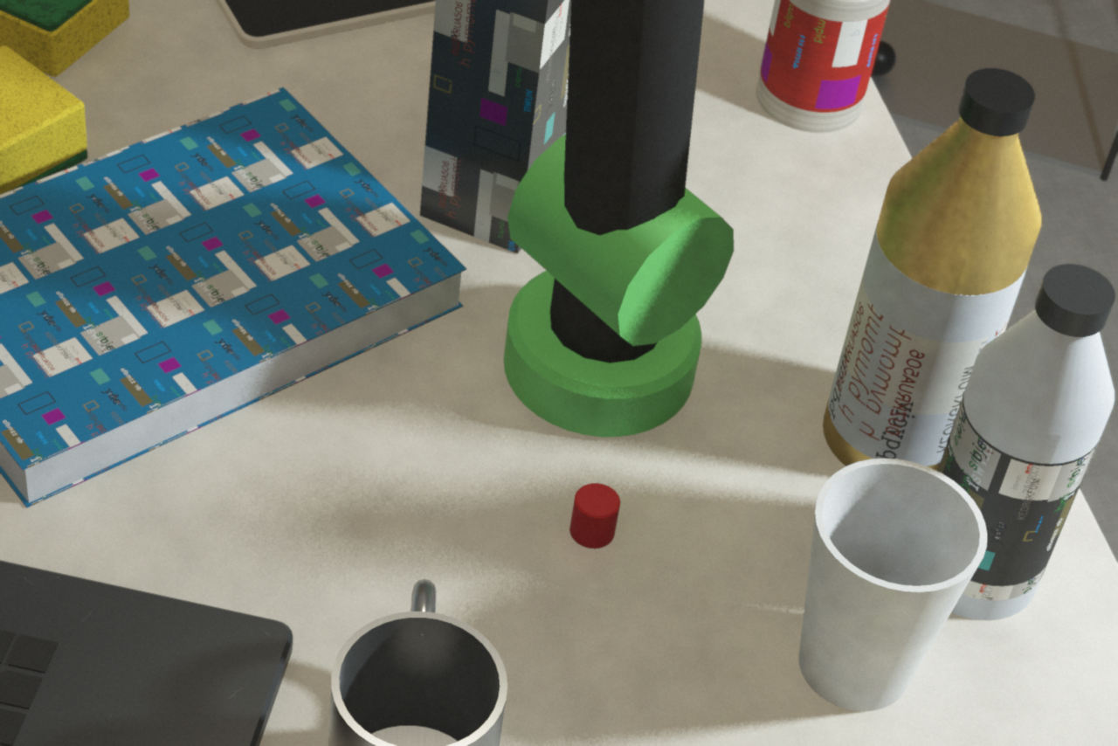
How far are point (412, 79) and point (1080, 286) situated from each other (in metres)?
0.471

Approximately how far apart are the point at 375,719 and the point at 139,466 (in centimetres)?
18.6

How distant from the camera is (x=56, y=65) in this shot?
1.195 metres

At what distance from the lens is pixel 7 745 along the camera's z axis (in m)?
0.888

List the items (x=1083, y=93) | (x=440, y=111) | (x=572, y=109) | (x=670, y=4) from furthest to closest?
(x=1083, y=93) > (x=440, y=111) > (x=572, y=109) > (x=670, y=4)

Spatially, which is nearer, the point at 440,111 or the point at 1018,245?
the point at 1018,245

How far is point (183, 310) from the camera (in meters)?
1.050

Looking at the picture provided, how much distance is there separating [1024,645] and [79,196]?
513 mm

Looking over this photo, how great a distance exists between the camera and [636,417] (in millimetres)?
1046

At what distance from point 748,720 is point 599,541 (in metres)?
0.112

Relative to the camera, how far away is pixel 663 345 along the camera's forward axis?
105.5 centimetres

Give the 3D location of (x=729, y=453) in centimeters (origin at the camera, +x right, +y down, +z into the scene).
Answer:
(8.3, 3.9, 105.7)

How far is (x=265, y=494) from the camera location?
3.313 feet

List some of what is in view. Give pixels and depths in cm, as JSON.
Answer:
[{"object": "book", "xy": [195, 286], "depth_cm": 106.2}, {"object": "mug", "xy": [417, 681], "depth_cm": 90.2}]

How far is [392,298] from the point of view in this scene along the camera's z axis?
1.070 metres

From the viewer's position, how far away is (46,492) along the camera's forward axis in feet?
3.262

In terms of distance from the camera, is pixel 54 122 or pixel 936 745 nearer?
pixel 936 745

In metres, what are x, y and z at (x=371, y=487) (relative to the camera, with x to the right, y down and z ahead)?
(-0.088, 0.054, 1.019)
